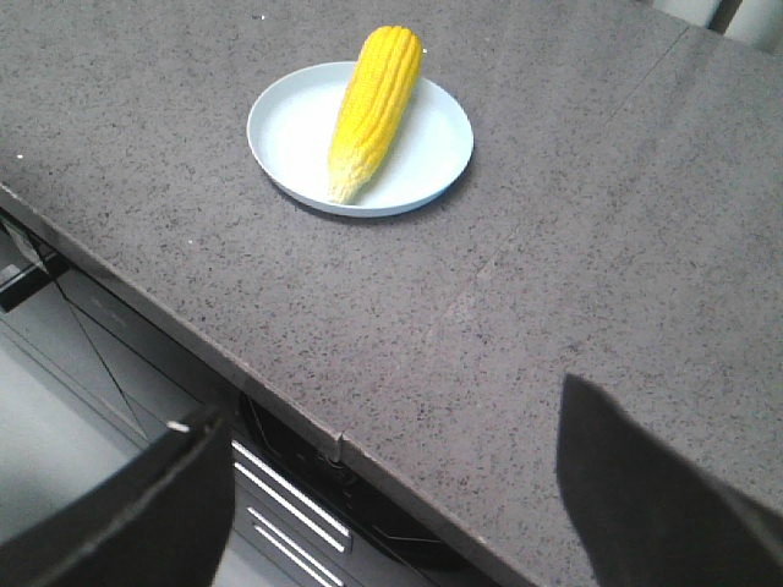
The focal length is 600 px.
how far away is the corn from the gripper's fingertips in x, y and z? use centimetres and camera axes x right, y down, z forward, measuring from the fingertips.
(-0.5, -19.3, 36.2)

